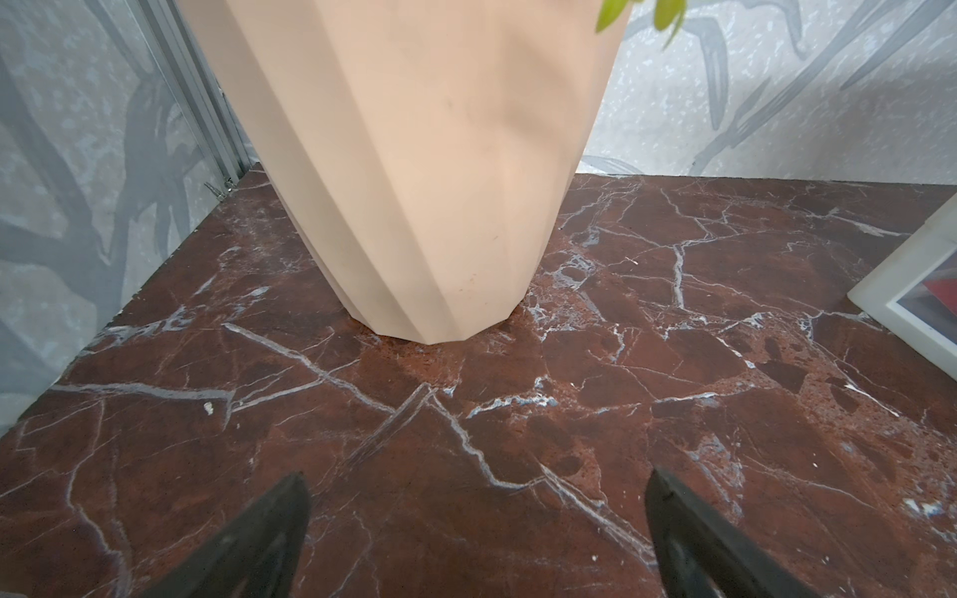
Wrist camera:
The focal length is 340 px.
- the flowerpot left/right of gripper: left
- the flowerpot depth (from camera): 0.11 m
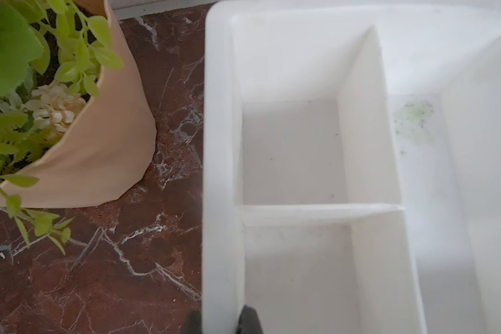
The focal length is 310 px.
- the plant pot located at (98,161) left/right of gripper: left
- the white organizer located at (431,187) depth (from camera): 0.16 m
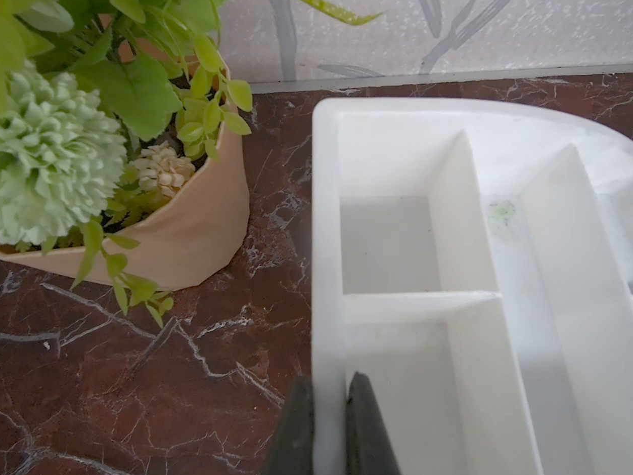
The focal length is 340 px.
- the flower pot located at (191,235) left/right of gripper: left
- the flower pot depth (from camera): 0.25 m
